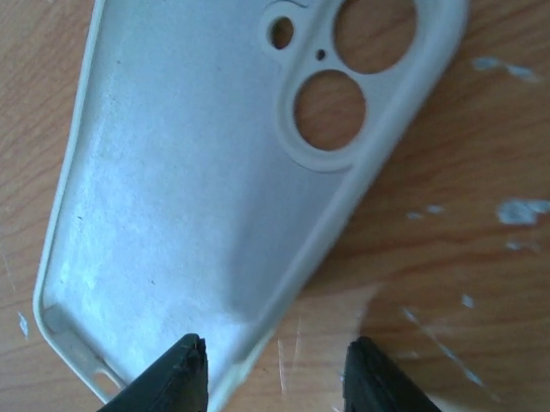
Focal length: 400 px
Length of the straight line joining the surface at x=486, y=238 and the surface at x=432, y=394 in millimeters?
39
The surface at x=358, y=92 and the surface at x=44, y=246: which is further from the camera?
surface at x=44, y=246
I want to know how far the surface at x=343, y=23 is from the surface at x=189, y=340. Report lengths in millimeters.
72
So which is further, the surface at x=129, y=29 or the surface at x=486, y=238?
surface at x=129, y=29
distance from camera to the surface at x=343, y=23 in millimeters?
78
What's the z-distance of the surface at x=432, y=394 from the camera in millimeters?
88
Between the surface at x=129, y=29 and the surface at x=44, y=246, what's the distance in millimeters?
85
